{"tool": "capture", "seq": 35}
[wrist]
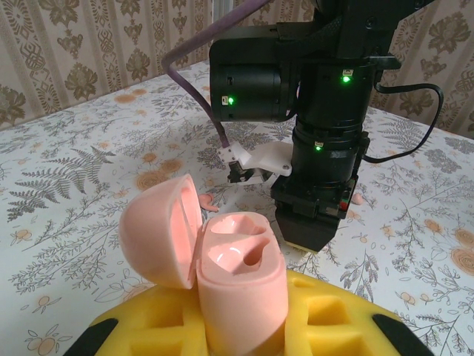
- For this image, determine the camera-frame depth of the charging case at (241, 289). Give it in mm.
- 56 millimetres
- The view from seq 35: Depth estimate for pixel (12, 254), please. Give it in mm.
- 290 millimetres
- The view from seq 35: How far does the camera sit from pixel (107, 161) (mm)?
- 418 millimetres
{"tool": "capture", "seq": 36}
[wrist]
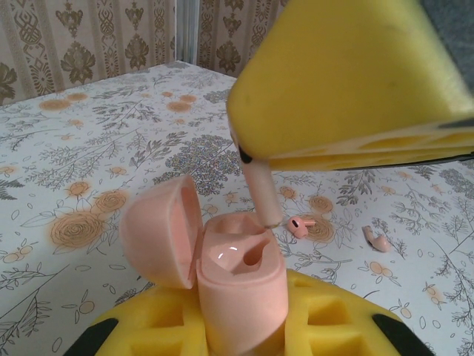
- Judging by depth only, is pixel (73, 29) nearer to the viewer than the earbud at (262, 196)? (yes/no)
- no
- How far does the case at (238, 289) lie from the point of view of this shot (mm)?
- 55 millimetres
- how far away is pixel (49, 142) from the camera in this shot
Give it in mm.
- 345 millimetres
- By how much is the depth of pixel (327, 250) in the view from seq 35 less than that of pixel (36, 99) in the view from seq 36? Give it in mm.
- 102 millimetres
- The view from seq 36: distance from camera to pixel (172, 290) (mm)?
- 72 millimetres
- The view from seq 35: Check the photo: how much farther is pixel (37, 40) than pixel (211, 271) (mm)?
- 417 millimetres
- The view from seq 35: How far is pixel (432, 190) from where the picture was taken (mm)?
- 428 millimetres
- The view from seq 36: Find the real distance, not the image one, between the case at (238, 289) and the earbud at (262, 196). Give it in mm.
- 21 millimetres
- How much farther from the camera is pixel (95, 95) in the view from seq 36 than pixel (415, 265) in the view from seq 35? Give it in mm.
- 149 millimetres
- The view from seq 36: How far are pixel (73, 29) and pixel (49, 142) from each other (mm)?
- 257 millimetres
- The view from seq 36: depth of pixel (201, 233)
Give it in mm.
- 81 millimetres
